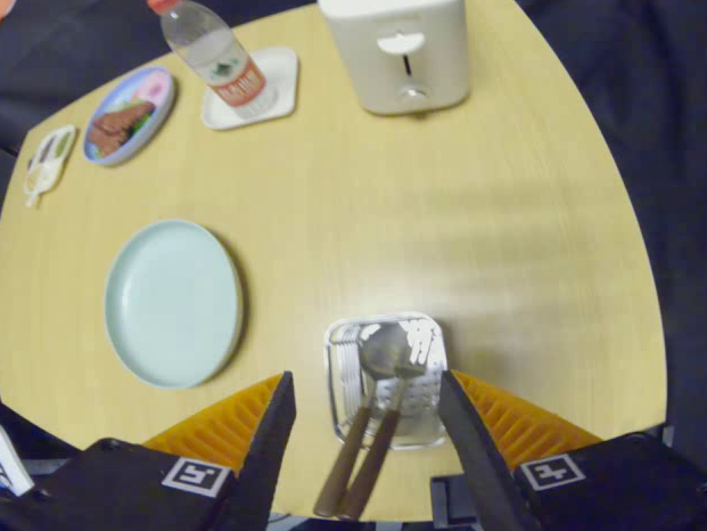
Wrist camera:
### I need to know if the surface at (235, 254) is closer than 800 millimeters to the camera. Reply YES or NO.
YES.

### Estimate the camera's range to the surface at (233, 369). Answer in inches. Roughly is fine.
14 inches.

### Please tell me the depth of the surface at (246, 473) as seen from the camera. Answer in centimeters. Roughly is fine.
8 centimeters.

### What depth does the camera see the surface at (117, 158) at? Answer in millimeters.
445 millimeters.

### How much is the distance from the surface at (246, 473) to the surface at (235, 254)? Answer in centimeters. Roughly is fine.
33 centimeters.

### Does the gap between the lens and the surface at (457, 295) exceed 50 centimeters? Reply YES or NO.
NO.

